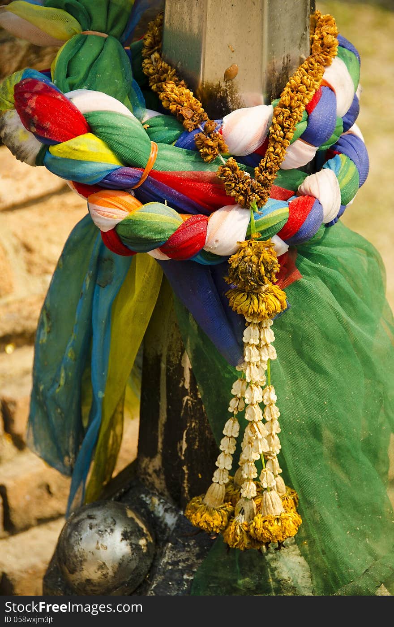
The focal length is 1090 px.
| the marigold garland at pixel <281, 112> depth from viewpoint | 76.6 cm |
| the tarnished metal ball at pixel <105, 550> distance to camera | 86.8 cm |
| the spot at <27, 508> minus the yellow fabric at pixel <122, 360> depth | 28.3 cm |
| farther from camera (the blue fabric at pixel <72, 354> vs the yellow flower tassel at pixel <255, 281>) | The blue fabric |
| the marigold garland at pixel <281, 112> ↔ the blue fabric at pixel <72, 354> distance | 27.4 cm |
